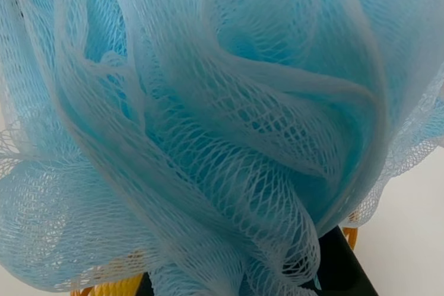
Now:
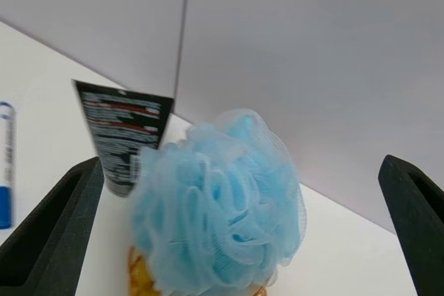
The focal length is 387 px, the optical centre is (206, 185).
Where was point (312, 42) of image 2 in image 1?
out of view
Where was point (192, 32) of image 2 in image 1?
out of view
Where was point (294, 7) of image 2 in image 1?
out of view
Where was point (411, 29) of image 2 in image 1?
out of view
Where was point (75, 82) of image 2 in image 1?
out of view
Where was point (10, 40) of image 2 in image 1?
out of view
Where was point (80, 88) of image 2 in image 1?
out of view
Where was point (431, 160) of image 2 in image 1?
out of view
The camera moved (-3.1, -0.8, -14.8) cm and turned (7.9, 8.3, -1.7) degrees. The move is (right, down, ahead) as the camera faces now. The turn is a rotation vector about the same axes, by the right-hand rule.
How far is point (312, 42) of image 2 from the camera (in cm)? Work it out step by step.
Same point in image 1: out of view, so can't triangulate
Depth ~ 31.0 cm
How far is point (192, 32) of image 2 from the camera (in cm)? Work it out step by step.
Same point in image 1: out of view, so can't triangulate
Depth ~ 36.2 cm
